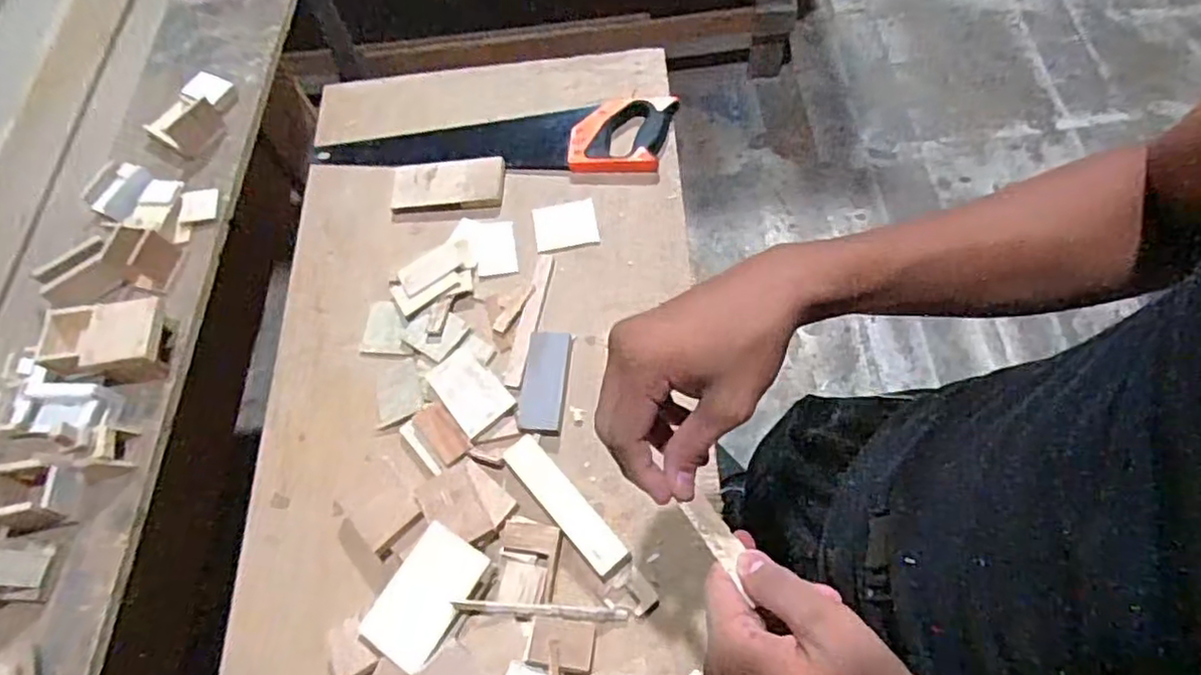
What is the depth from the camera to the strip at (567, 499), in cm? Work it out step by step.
Edge pixels: (513, 443), (619, 569)
Real span across the line of sight ≈ 17.2 cm
Apparent span = √((619 - 513)² + (569 - 443)²) = 165 px
Focal length ≈ 680 px
Depth = focal length · real span / apparent span = 680 · 17.2 / 165 = 70.9 cm
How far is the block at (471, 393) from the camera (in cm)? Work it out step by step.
Edge pixels: (445, 359), (495, 422)
Real span across the line of sight ≈ 9.3 cm
Apparent span = √((495 - 445)² + (422 - 359)²) = 80 px
Depth = focal length · real span / apparent span = 680 · 9.3 / 80 = 79.1 cm
